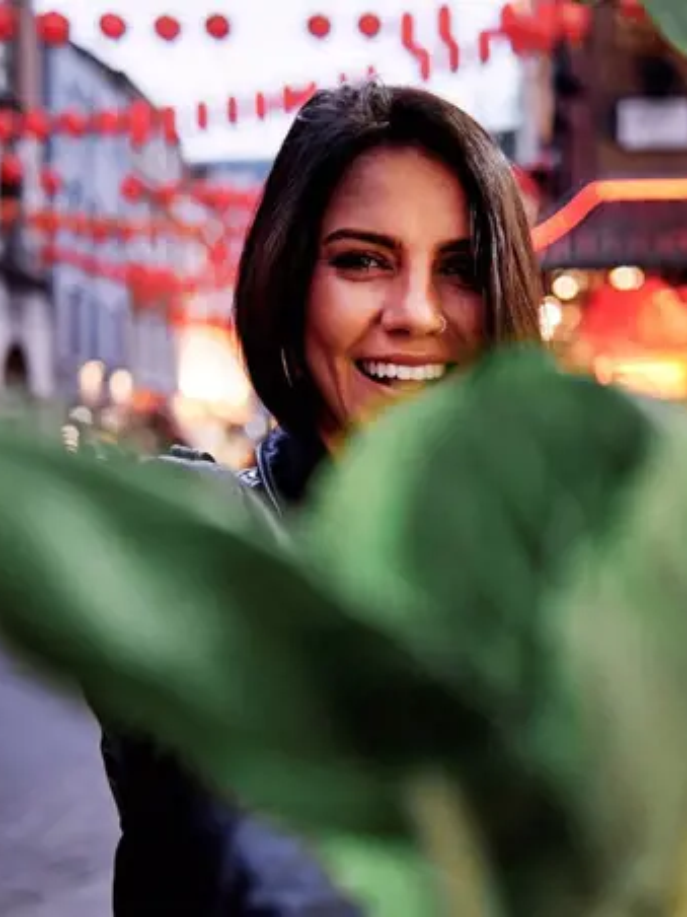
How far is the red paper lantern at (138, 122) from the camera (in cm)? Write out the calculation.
Edges: (140, 100), (138, 144)
Physical span ≈ 28.4 cm
Span in the image = √((140 − 138)² + (144 − 100)²) = 44 px
Focal length ≈ 1330 px
Distance from the camera = focal length × physical span / span in the image = 1330 × 28.4 / 44 = 858.5 cm
